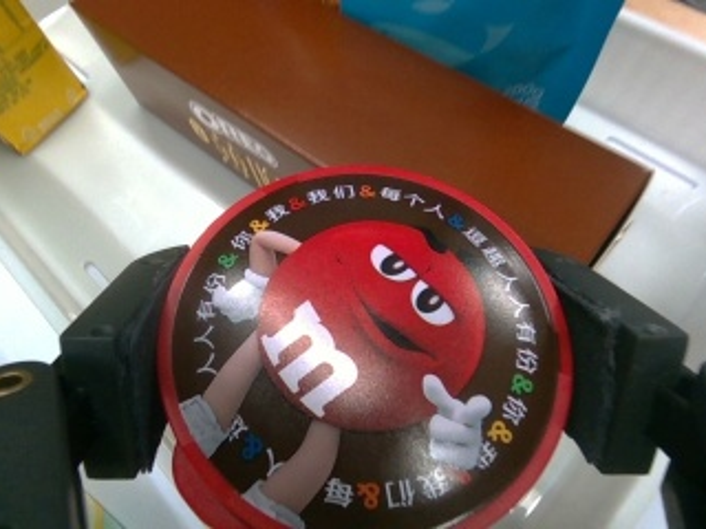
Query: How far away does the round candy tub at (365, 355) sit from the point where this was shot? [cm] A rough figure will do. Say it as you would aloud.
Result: Seven centimetres.
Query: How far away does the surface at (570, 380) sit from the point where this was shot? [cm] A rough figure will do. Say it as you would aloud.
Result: Eight centimetres.
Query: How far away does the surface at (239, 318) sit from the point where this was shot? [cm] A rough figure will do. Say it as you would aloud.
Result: Eight centimetres.
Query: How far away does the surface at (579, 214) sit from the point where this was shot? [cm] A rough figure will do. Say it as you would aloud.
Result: Twelve centimetres.
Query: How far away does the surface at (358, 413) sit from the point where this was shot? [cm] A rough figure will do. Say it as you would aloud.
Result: Seven centimetres.
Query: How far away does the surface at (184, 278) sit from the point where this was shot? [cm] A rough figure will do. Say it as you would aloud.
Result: Eight centimetres.
